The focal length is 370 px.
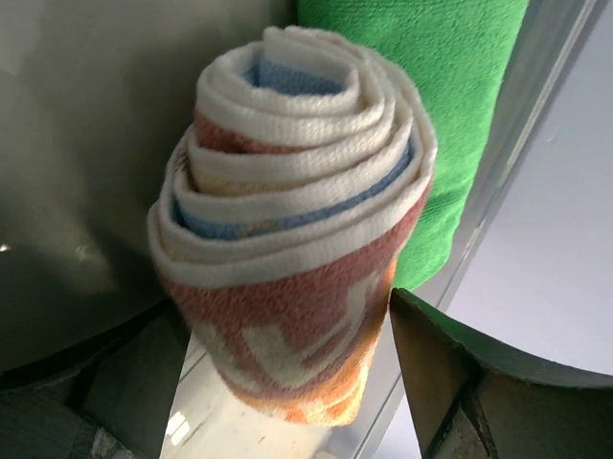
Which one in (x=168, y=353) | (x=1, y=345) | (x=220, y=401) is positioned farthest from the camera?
(x=220, y=401)

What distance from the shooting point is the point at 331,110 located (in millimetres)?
78

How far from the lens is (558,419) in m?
0.05

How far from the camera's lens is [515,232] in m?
0.27

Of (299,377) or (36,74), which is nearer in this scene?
(36,74)

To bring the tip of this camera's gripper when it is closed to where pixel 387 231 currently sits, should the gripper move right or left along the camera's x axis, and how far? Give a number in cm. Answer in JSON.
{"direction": "right", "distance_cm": 2.5}

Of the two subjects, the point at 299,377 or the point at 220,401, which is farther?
the point at 220,401

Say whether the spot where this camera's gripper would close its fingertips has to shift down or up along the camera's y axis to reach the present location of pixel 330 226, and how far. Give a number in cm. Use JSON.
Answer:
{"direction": "up", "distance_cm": 2.6}

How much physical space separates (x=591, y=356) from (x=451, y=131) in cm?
25.5

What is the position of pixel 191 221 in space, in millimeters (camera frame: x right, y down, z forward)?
(-27, -2, 82)

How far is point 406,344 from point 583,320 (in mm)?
226

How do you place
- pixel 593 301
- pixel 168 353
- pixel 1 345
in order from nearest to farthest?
pixel 1 345 → pixel 168 353 → pixel 593 301

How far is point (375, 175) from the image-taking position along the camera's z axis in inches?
3.20

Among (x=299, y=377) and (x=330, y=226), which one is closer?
(x=330, y=226)

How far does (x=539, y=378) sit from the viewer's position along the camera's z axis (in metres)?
0.06

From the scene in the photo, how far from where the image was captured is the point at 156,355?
0.11 meters

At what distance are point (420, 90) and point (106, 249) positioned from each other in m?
0.11

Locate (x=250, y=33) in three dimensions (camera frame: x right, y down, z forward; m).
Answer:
(-0.019, -0.062, 0.116)

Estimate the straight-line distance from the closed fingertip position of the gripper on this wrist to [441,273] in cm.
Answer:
15.1

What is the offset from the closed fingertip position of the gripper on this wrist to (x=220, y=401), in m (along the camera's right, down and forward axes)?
(-0.049, 0.081, 0.083)

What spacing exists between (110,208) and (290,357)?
0.210 ft

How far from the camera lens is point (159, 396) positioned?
0.366 ft

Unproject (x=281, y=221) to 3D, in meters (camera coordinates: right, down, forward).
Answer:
(-0.007, -0.002, 0.078)

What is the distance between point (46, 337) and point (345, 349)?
8.5cm

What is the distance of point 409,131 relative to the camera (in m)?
0.09

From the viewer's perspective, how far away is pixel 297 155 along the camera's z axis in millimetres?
75

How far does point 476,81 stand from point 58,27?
12.3 cm
